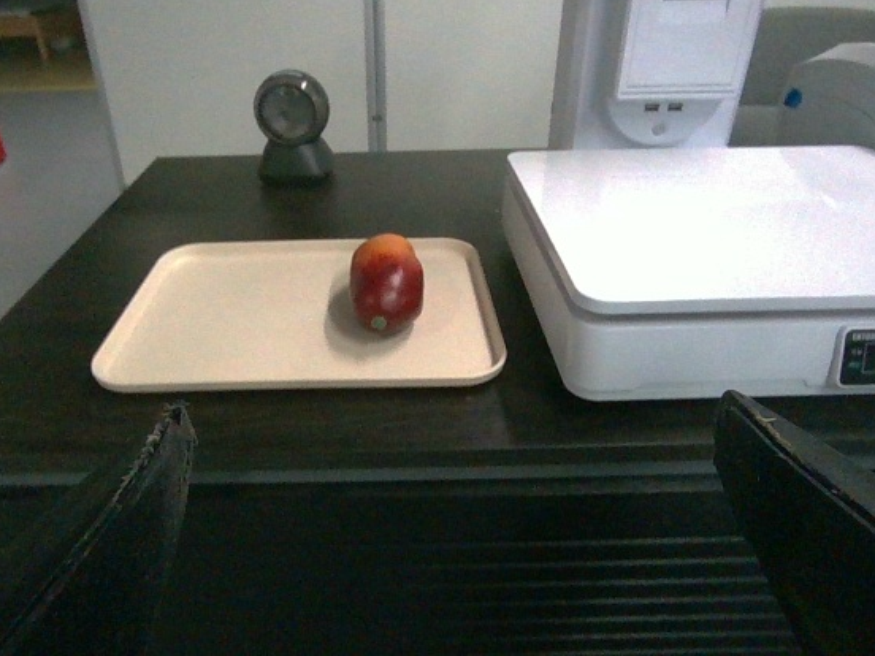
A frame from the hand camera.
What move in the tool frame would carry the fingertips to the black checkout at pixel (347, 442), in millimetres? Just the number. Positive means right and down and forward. -35, 224, 229
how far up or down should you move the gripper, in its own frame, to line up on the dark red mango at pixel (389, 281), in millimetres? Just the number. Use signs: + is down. 172
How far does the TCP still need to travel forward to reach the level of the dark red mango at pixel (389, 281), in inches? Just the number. 13.7
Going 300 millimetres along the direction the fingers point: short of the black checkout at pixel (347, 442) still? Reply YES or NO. NO
